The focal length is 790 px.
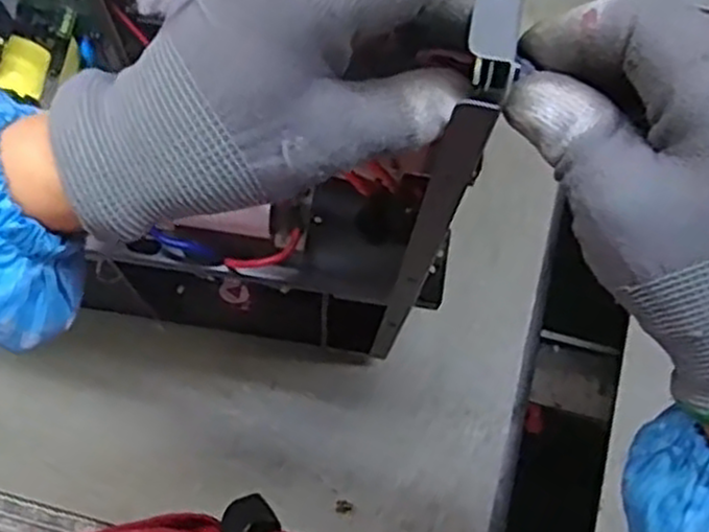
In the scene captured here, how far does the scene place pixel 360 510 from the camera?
64.4 centimetres

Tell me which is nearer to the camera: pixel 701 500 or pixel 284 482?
pixel 701 500

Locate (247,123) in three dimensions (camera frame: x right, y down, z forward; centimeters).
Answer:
(-3.2, -4.2, 23.3)

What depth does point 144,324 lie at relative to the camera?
679 mm

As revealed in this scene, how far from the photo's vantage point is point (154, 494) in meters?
0.625

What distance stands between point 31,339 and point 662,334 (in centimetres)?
21.1

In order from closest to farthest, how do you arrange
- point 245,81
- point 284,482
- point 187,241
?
point 245,81
point 187,241
point 284,482

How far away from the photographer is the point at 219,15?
0.226 meters

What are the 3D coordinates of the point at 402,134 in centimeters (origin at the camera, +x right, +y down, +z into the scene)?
(1.5, -4.2, 25.6)

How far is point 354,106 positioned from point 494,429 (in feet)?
1.580

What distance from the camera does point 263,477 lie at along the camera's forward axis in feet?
2.113

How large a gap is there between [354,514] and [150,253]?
29.7 cm

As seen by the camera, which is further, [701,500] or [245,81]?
[701,500]

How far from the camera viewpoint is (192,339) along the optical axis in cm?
67.0

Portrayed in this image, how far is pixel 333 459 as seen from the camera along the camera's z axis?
65.6 centimetres

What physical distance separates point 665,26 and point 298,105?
10.8 cm

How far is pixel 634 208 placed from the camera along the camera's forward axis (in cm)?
23.4

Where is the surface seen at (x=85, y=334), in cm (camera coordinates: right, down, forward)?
(-23.7, 6.1, 68.1)

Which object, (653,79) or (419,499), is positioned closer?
(653,79)

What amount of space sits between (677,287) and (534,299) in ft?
1.582

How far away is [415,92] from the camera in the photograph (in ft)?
0.841

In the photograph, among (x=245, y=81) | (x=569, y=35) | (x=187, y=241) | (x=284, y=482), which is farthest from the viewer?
(x=284, y=482)
